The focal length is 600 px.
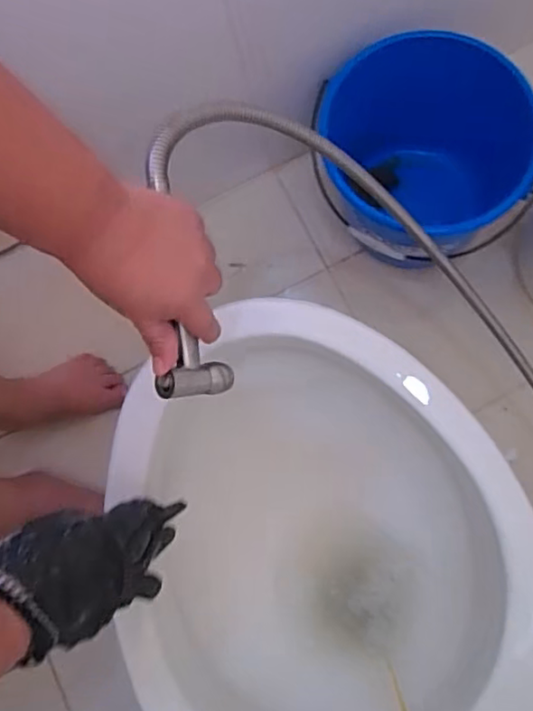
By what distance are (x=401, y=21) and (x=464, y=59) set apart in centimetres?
8.9

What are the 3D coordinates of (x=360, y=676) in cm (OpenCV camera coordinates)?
(9.5, 30.3, 58.3)

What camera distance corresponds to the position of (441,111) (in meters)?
0.743

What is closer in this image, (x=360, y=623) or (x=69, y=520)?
(x=69, y=520)

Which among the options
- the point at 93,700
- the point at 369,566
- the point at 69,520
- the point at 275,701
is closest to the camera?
the point at 69,520

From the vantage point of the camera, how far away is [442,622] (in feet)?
1.940

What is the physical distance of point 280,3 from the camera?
64.5 centimetres

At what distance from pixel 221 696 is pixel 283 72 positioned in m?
0.691

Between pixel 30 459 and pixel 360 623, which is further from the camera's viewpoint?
pixel 30 459

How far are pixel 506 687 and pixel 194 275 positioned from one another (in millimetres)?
401

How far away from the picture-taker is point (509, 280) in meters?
0.893

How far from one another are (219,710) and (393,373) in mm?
352

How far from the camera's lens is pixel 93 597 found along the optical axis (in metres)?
0.420

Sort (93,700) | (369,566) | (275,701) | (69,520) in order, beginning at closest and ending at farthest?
1. (69,520)
2. (275,701)
3. (369,566)
4. (93,700)

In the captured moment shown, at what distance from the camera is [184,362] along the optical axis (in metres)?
0.416

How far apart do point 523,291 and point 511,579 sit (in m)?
0.531

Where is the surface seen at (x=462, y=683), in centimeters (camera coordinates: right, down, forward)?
(18.5, 30.0, 55.2)

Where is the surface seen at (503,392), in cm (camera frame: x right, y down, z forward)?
(34.9, 5.2, 83.5)

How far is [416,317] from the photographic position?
0.888 m

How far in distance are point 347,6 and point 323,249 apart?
34.6 cm

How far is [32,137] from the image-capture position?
0.294 metres

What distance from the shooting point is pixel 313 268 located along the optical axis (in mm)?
920

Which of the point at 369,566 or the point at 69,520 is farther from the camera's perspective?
the point at 369,566
